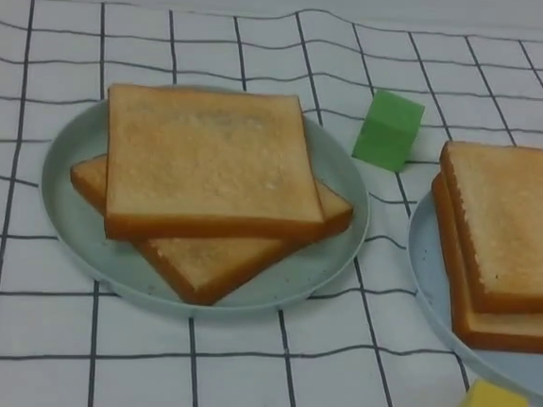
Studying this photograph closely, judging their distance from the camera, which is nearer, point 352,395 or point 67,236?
point 352,395

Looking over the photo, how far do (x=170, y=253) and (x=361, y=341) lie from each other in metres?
0.111

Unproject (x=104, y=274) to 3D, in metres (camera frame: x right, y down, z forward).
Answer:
(-0.085, 0.036, 0.435)

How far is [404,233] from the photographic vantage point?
51.7 cm

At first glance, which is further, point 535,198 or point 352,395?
point 535,198

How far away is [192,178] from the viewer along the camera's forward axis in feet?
1.524

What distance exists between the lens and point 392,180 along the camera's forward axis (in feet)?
1.798

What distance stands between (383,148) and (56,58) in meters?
0.223

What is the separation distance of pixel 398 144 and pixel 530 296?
0.146 m

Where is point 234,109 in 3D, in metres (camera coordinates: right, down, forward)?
(-0.022, -0.056, 0.512)

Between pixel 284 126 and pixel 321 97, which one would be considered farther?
pixel 321 97

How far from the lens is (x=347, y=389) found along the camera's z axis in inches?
16.72

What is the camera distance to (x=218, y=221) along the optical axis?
44.9 cm

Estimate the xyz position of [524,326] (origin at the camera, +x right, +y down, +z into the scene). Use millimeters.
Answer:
(135, 66, 449)

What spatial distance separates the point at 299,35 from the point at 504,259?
0.268 metres

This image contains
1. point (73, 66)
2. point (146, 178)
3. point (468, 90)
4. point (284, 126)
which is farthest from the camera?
point (468, 90)

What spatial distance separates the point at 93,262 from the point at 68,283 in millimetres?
17

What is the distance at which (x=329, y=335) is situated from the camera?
44.7 cm

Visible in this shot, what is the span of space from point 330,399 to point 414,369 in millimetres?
51

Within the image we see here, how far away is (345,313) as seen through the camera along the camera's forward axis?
1.506 feet

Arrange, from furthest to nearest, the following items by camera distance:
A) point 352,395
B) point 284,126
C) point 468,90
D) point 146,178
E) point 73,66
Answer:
point 468,90
point 73,66
point 284,126
point 146,178
point 352,395

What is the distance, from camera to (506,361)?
454 millimetres

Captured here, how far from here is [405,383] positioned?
43.3 cm
